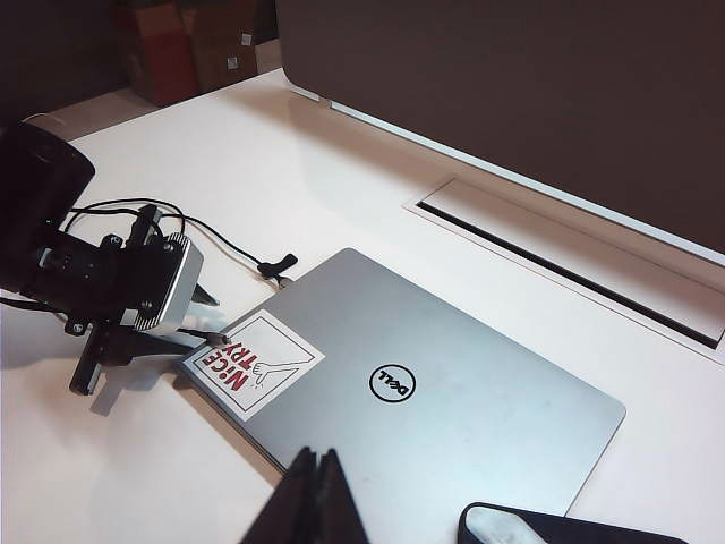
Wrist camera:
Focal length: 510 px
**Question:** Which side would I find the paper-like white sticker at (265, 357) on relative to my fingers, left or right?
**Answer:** left

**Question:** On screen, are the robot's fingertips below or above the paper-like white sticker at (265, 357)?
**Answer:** below

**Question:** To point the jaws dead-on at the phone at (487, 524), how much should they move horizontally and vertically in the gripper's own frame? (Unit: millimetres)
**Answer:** 86 mm to the right; 247 mm down

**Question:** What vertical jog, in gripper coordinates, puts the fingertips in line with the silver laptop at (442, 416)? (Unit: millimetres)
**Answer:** 242 mm down

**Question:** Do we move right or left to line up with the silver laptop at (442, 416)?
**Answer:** right

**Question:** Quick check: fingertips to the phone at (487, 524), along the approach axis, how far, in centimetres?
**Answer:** 14.8 cm

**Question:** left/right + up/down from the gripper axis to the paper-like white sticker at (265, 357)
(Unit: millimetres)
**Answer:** 91 mm to the left; 230 mm down

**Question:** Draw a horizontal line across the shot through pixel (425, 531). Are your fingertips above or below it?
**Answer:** above

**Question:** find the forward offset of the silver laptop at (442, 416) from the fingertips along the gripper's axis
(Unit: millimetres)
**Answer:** 238 mm

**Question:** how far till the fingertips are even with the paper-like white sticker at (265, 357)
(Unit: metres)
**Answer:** 0.293 m

